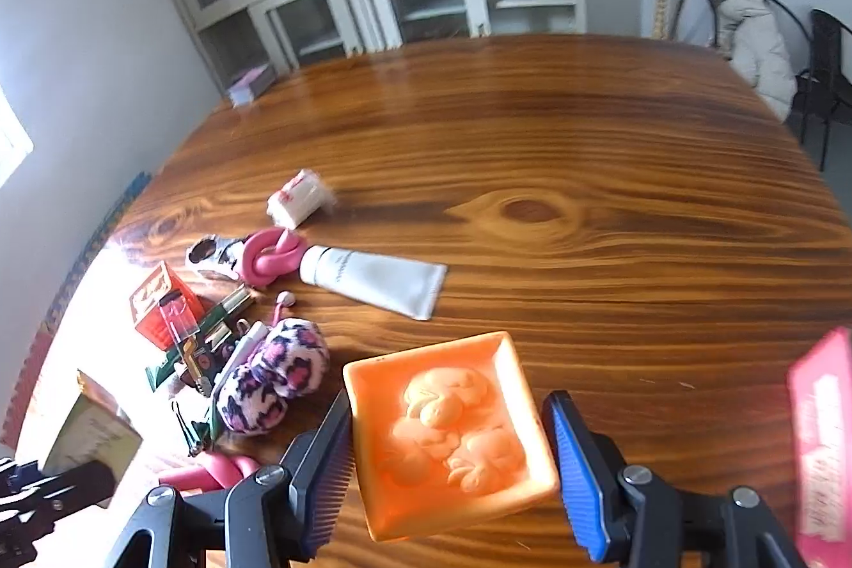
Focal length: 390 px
width of the white tube at [405, 286] in scene	0.036 m
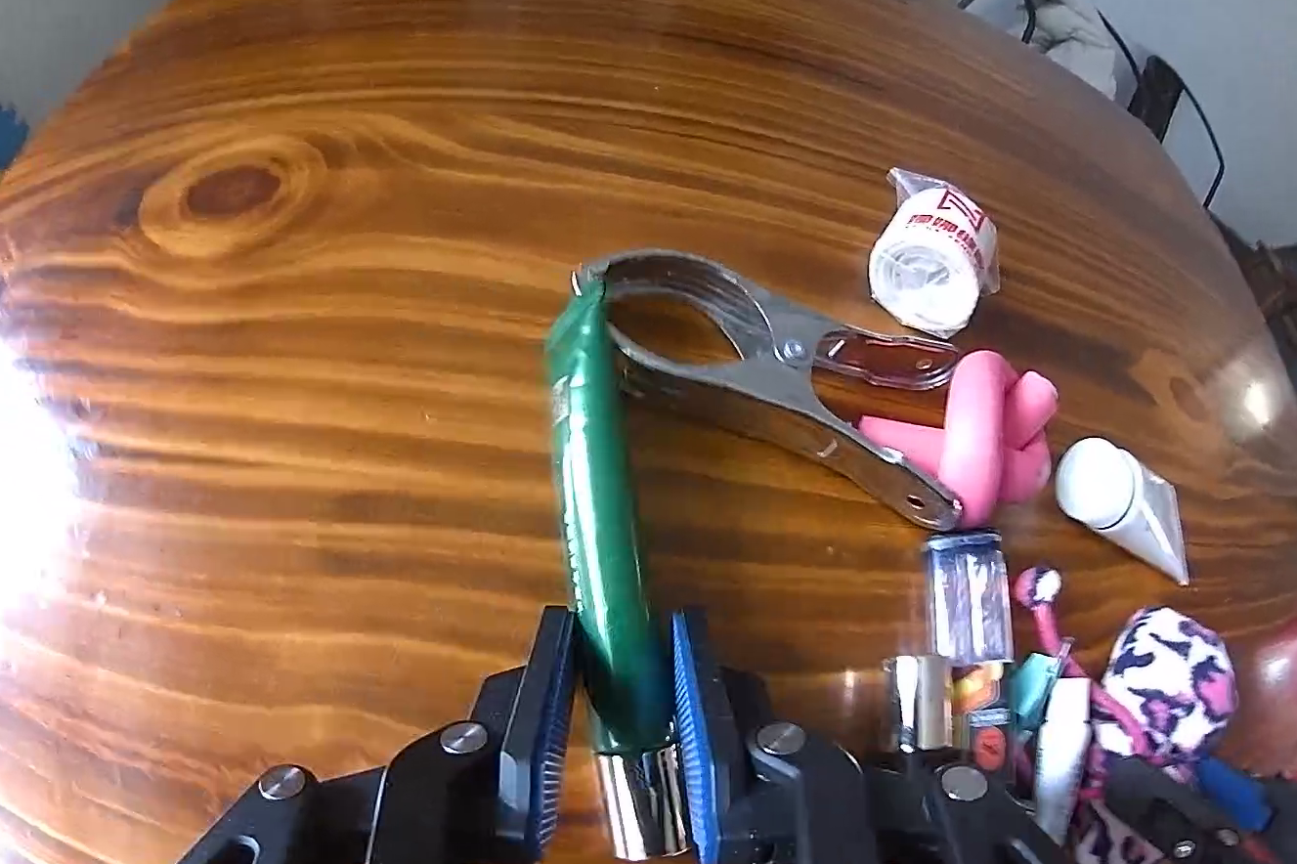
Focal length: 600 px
width of the green tube at [626, 677] in scene	0.014 m
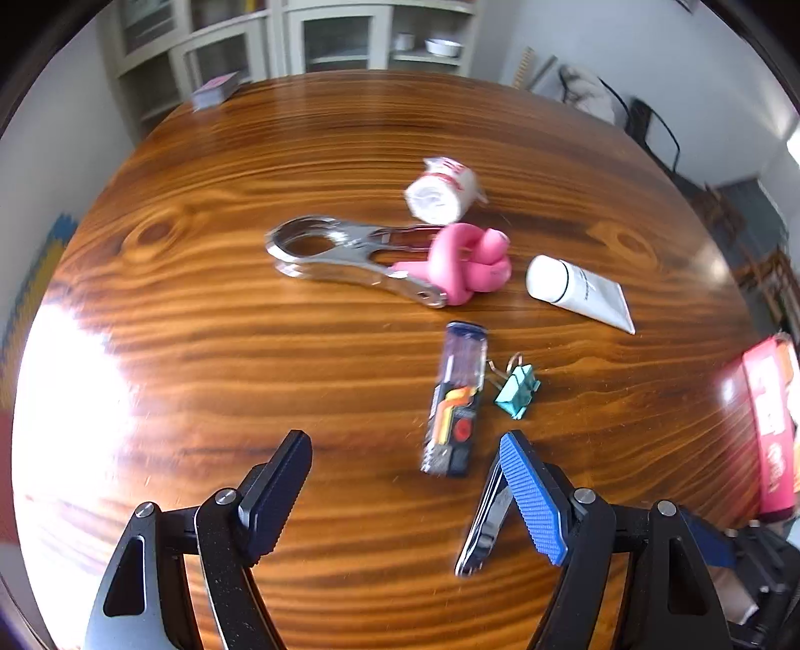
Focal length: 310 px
width of the lighter at [454, 409] in scene	0.022 m
